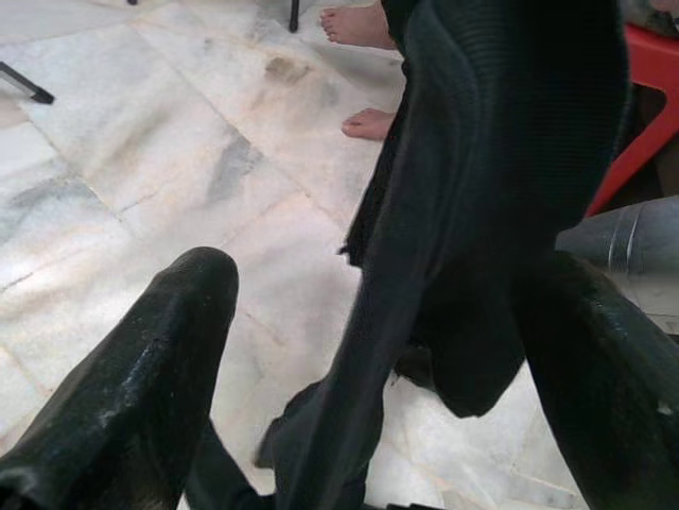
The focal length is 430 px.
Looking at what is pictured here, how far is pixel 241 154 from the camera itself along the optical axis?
0.883m

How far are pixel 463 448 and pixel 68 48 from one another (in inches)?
44.29

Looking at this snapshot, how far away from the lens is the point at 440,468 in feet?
2.255

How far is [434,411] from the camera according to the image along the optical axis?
2.370ft

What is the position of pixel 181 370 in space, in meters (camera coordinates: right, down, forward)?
(-0.024, 0.017, 0.067)

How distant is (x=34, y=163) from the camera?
0.800 metres

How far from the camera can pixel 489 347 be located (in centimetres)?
10.2

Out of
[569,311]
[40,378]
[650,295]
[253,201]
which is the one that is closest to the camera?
[569,311]

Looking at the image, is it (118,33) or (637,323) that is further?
(118,33)

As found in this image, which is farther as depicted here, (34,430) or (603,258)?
(603,258)

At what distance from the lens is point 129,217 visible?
791 millimetres

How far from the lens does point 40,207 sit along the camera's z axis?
2.521 feet

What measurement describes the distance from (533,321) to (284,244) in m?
0.750

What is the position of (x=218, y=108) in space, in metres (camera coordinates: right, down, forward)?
(-0.254, -0.326, 0.916)

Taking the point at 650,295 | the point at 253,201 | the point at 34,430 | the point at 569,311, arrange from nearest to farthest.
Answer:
the point at 34,430 < the point at 569,311 < the point at 650,295 < the point at 253,201

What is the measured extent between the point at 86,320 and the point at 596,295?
0.787 m

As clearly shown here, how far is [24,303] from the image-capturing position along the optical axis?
699 mm

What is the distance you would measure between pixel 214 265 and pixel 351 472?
2.63 inches

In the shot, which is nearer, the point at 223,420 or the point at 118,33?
the point at 223,420

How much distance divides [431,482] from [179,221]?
2.078ft

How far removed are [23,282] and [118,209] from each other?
0.634ft

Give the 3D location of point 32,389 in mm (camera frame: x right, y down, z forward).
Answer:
(-466, 199, 652)

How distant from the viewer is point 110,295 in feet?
2.390
